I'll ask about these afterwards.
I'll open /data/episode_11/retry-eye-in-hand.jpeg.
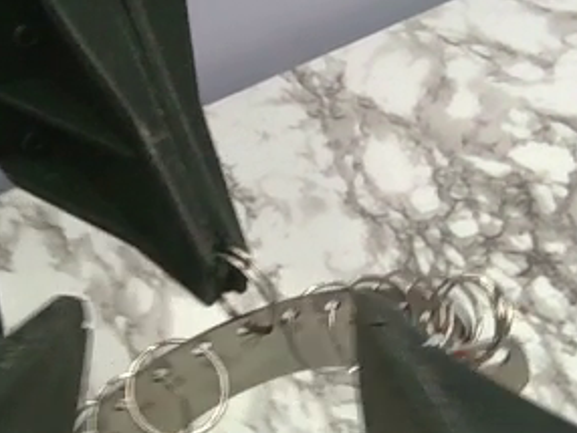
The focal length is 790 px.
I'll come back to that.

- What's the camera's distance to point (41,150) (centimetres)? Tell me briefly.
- In camera coordinates, point (41,150) has a depth of 20.5 cm.
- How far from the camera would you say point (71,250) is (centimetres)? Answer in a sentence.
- Relative to the camera, point (71,250) sits at a depth of 68.8 cm.
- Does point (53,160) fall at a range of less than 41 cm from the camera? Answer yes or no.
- Yes
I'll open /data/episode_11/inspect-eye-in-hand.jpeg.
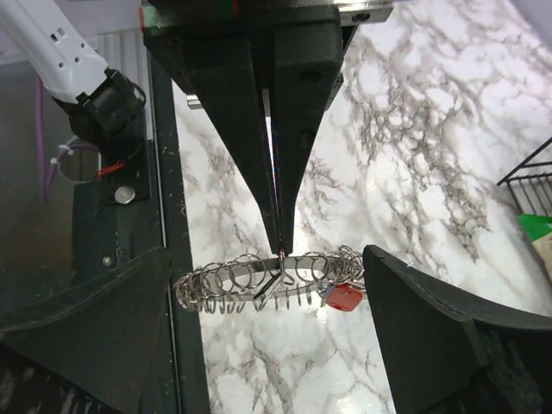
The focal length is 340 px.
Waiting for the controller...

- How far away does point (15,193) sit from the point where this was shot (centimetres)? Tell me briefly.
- The z-distance from the camera to point (15,193) is 50.9 cm.
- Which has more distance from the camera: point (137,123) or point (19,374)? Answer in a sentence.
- In this photo, of point (19,374) and point (137,123), the more distant one is point (137,123).
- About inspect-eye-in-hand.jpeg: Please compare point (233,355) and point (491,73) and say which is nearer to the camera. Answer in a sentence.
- Out of point (233,355) and point (491,73), closest to the camera is point (233,355).
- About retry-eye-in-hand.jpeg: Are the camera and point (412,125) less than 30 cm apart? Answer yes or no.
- No
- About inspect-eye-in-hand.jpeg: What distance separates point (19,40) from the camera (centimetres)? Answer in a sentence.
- From the look of it, point (19,40) is 35.0 cm from the camera.
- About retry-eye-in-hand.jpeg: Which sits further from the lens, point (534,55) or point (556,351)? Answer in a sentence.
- Of point (556,351) and point (534,55), the camera is farther from point (534,55).
